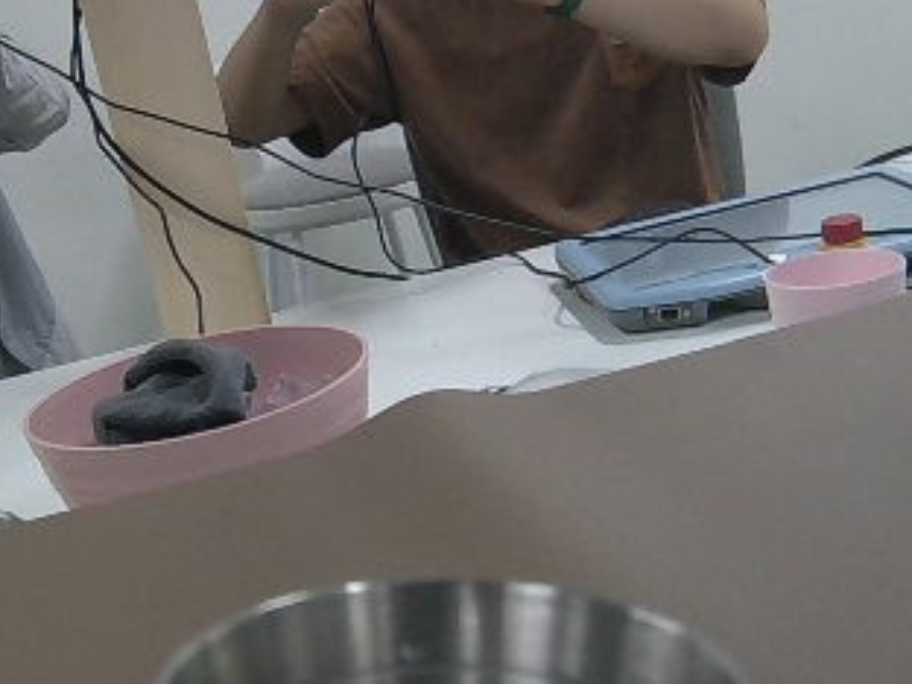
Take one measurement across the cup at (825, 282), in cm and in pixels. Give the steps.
True size ≈ 8.2 cm
Endpoints: (766, 297), (905, 262)
Size in the image = √((905 − 766)² + (297 − 262)²) = 143 px
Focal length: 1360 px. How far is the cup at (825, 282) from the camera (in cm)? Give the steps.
Distance from the camera = focal length × true size ÷ size in the image = 1360 × 8.2 ÷ 143 = 78.0 cm
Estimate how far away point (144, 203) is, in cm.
114.3
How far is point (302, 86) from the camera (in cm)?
160.3
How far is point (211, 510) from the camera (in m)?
0.553
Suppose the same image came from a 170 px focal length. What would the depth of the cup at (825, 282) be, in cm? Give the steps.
Distance from the camera = focal length × true size ÷ size in the image = 170 × 8.2 ÷ 143 = 9.7 cm
